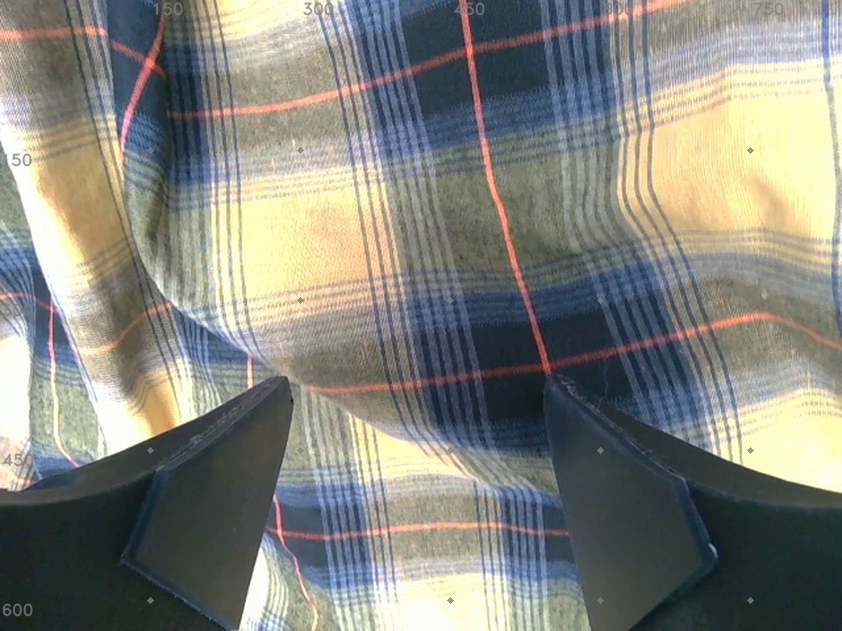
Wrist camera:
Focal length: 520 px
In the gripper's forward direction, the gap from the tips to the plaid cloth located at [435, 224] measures 5 cm.
